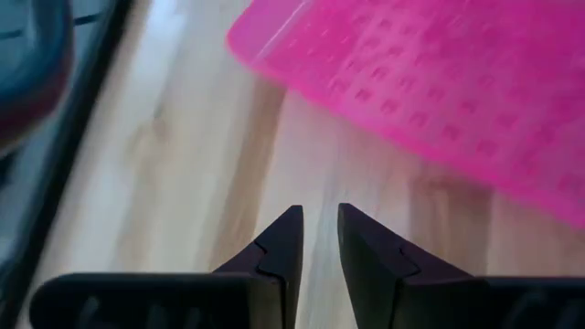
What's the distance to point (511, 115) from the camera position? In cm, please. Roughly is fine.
Around 15 centimetres.
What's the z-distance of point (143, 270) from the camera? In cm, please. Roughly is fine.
Point (143, 270) sits about 23 centimetres away.
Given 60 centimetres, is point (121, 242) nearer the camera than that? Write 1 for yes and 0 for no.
1
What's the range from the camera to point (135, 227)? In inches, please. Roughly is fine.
Point (135, 227) sits about 10 inches away.
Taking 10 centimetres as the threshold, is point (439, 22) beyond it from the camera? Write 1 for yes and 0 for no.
1
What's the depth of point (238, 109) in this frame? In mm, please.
232 millimetres.
